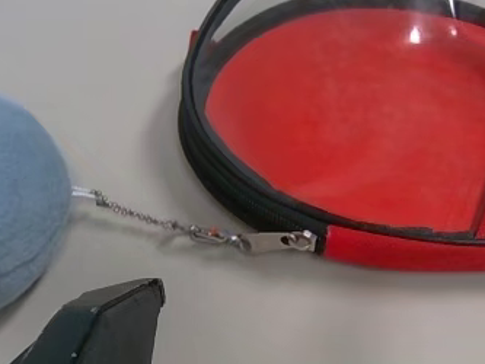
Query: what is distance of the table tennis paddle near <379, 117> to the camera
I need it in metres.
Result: About 0.234m from the camera.
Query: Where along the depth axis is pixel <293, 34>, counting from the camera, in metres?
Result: Estimated at 0.262m.
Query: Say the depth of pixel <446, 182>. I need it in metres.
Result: I'd say 0.208m.
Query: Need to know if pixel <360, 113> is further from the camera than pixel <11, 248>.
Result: yes
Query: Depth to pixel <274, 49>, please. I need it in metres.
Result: 0.257m or so.
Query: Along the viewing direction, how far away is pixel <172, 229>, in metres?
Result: Approximately 0.211m.
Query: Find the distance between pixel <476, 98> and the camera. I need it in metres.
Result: 0.236m, roughly.
